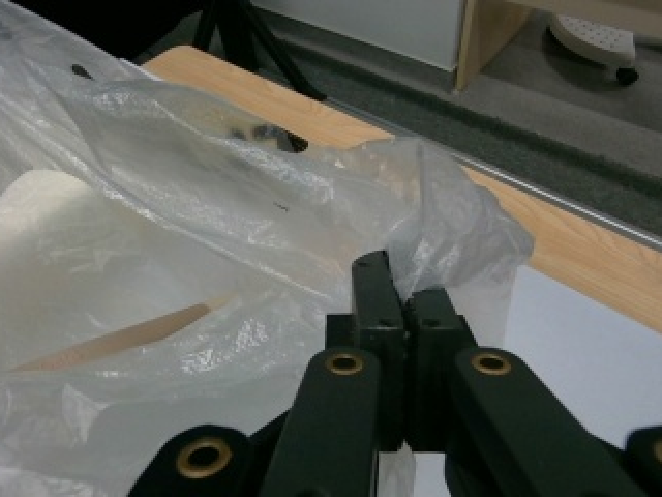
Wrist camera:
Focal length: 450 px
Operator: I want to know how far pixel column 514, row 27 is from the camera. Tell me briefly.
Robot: Somewhere near 1.65 m.
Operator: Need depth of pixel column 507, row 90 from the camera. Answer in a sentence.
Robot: The camera is 1.50 m from pixel column 507, row 90.
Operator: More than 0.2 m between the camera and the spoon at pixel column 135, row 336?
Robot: Yep.
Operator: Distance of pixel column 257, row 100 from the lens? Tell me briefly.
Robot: 0.59 m or so.
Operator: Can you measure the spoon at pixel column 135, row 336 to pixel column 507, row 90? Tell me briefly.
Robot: About 1.53 m apart.
